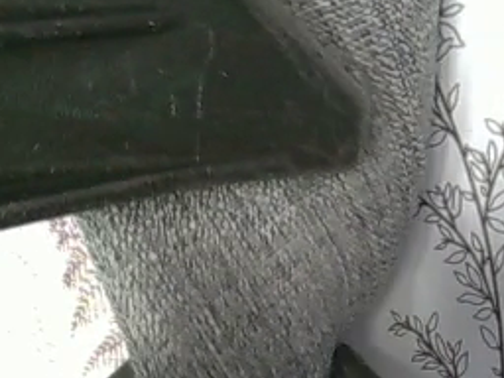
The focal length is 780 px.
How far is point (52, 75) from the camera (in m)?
0.097
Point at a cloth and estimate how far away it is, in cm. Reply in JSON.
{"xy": [237, 282], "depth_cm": 11.8}
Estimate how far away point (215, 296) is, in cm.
11.8
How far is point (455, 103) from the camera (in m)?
0.131
